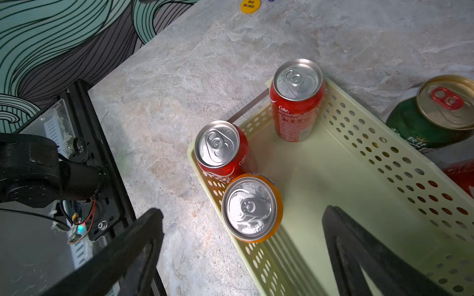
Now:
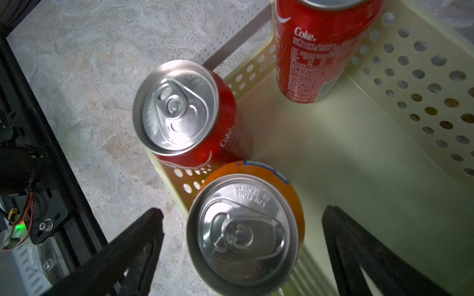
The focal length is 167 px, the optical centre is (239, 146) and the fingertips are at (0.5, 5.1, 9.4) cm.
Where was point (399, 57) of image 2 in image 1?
[344, 117]
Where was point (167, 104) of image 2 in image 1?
[213, 142]
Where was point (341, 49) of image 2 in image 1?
[304, 116]
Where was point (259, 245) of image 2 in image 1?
[258, 211]
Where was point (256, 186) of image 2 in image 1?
[257, 184]
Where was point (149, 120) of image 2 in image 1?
[202, 149]
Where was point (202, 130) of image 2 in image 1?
[230, 156]
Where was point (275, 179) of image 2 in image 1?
[267, 181]
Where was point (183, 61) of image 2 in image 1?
[221, 121]
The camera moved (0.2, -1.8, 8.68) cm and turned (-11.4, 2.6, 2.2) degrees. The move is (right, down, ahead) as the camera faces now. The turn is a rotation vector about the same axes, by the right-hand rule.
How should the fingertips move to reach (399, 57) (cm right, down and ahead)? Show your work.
Match in image 1: (344, 117)
Lens distortion: small
Corrected for the turn = (344, 117) rotated by (11.4, -2.6, -2.2) degrees = (338, 78)
Disparity in x = 338 - 399 = -61 px
Pixels from centre = 338 - 239 = 99 px
Depth = (focal length · move right - pixels from centre · move ahead) / disparity = (167 · 0.2 - 99 · 8.68) / (-61) = (33.4 - 859.32) / (-61) = -825.92 / (-61) = 13.5 cm
Right of the camera ≈ 13.0 cm
Down from the camera ≈ -6.7 cm
From the fingertips = (right, down, depth) - fingertips = (13.0, -6.7, 13.5) - (0.5, 5.1, 9.4) = (12.5, -11.8, 4.1) cm
Between the fingers? no
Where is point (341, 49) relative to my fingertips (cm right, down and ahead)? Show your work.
Match in image 1: (304, 116)
Lens distortion: small
Corrected for the turn = (304, 116) rotated by (11.4, -2.6, -2.2) degrees = (297, 78)
Disparity in x = 297 - 341 = -44 px
Pixels from centre = 297 - 239 = 58 px
Depth = (focal length · move right - pixels from centre · move ahead) / disparity = (167 · 0.2 - 58 · 8.68) / (-44) = (33.4 - 503.44) / (-44) = -470.04 / (-44) = 10.7 cm
Right of the camera ≈ 6.5 cm
Down from the camera ≈ -5.8 cm
From the fingertips = (right, down, depth) - fingertips = (6.5, -5.8, 10.7) - (0.5, 5.1, 9.4) = (6.0, -10.9, 1.3) cm
Between the fingers? no
